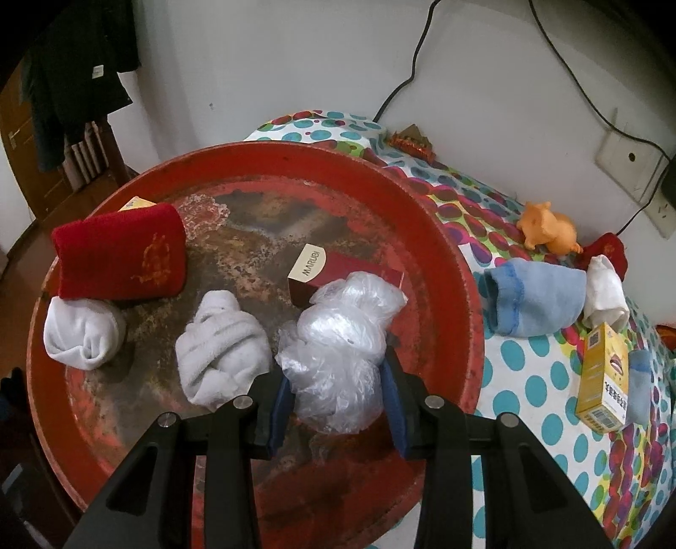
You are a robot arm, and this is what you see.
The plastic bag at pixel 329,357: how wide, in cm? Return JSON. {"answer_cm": 4.5}
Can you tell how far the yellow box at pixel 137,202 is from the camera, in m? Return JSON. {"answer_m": 0.173}
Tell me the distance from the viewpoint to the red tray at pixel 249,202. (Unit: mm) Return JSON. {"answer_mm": 221}
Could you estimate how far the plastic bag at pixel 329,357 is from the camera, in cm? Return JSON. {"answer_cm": 9.8}
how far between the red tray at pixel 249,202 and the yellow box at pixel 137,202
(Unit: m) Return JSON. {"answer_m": 0.109}
